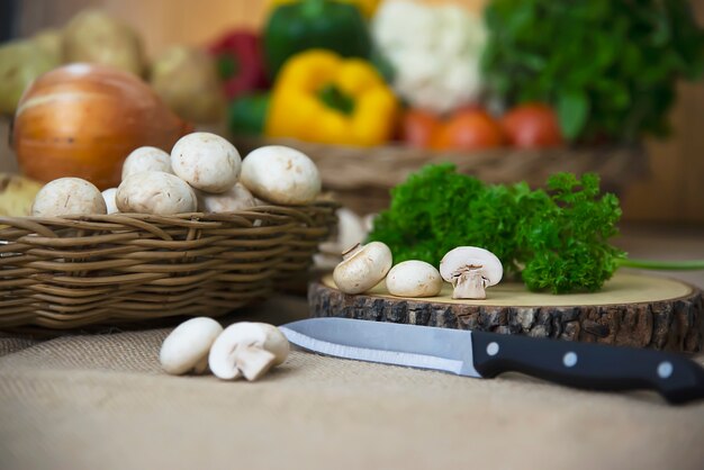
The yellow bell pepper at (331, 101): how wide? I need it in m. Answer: 0.073 m
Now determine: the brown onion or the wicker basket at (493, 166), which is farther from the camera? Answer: The wicker basket
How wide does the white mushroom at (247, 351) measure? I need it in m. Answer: 0.037 m
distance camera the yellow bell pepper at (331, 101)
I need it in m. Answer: 1.134 m
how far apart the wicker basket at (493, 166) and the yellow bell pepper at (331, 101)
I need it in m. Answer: 0.176 m
